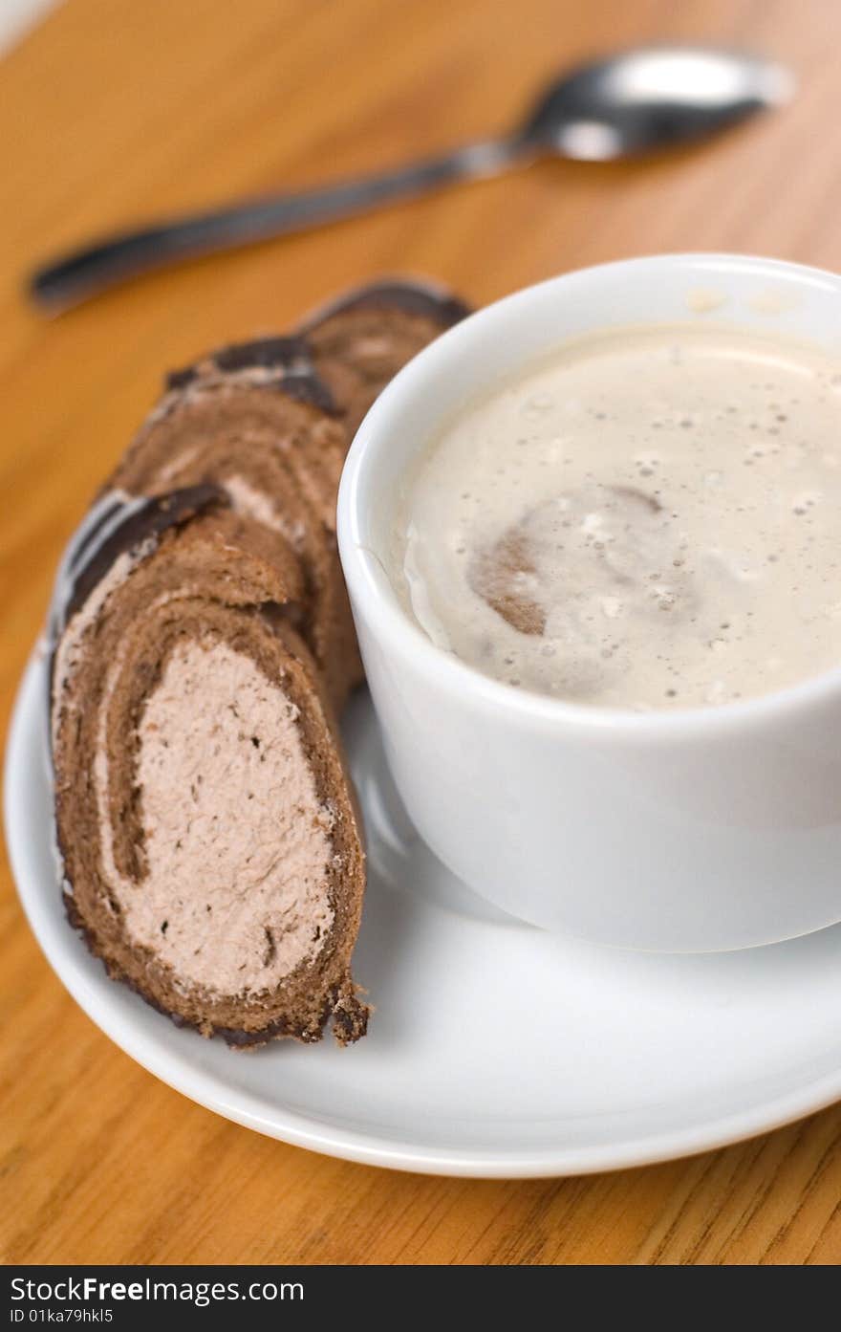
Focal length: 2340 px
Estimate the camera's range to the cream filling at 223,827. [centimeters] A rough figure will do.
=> ~27 centimeters
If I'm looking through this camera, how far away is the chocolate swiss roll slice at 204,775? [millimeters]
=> ~273 millimeters
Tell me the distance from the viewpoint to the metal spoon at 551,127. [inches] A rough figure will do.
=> ~16 inches
